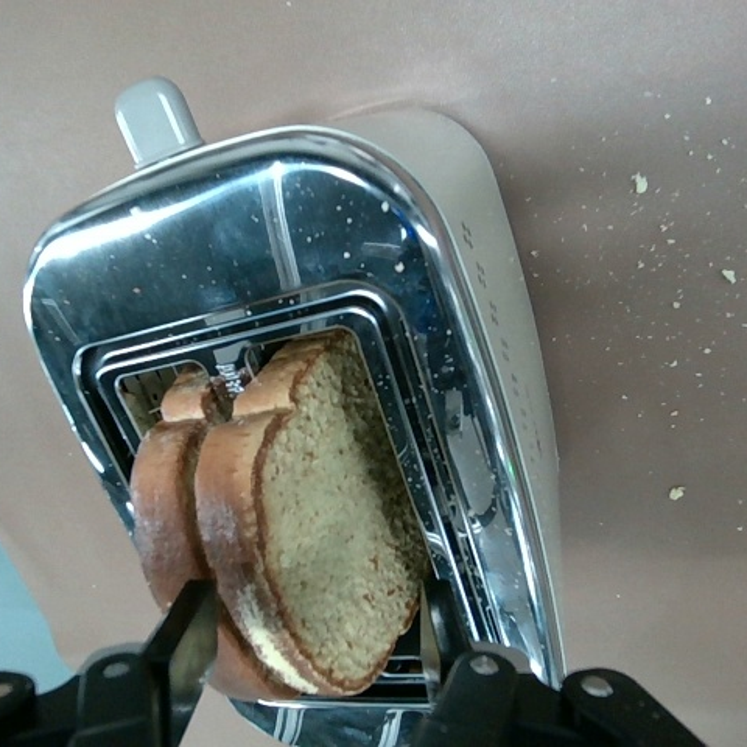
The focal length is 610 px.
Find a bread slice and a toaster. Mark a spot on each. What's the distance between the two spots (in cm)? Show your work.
Bread slice: at (307, 520), depth ≈ 17.3 cm
Toaster: at (361, 224), depth ≈ 15.6 cm
Gap across the image ≈ 8.2 cm
Depth gap = 17.3 - 15.6 = 1.7 cm
Distance = sqrt(gap across the image^2 + depth gap^2) = sqrt(8.2^2 + 1.7^2) = 8.4 cm
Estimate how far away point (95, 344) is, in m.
0.196
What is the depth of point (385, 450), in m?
0.215
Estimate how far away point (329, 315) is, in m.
0.171
